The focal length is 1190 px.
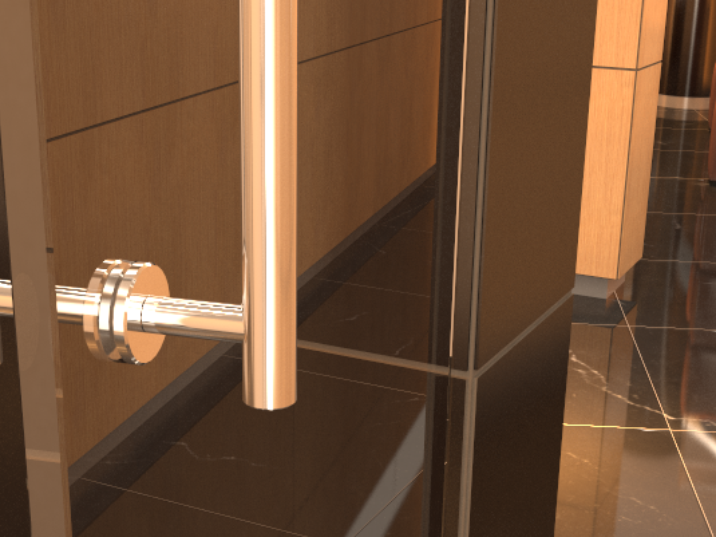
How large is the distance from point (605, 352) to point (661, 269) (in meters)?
1.22

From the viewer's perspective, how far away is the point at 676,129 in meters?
9.22

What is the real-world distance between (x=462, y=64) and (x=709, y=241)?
4.84 metres

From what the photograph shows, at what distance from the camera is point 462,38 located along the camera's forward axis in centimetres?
124

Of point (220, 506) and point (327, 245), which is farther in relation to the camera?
point (327, 245)

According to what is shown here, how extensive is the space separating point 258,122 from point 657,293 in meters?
4.63

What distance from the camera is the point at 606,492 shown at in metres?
3.15

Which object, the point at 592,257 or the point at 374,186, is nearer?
the point at 374,186

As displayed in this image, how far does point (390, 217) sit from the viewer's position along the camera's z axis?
1.01 meters

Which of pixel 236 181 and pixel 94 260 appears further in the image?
pixel 236 181

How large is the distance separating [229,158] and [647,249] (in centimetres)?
520

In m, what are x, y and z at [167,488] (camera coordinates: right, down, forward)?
(-0.10, 0.11, 0.60)

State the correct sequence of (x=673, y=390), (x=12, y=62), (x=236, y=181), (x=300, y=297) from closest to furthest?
(x=12, y=62), (x=236, y=181), (x=300, y=297), (x=673, y=390)

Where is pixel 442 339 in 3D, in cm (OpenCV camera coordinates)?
(9, 8, 130)

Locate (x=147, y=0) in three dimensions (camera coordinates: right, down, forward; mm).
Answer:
(-93, -118, 534)

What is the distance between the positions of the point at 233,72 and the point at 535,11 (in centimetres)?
81

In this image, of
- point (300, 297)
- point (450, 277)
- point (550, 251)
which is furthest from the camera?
point (550, 251)

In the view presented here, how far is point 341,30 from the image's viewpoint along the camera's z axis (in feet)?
2.70

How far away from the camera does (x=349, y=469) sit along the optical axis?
958 millimetres

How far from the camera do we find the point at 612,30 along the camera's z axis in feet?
14.9

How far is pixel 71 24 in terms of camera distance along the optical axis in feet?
1.55

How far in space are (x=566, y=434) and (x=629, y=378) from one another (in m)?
0.56

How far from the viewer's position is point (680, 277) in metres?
5.18
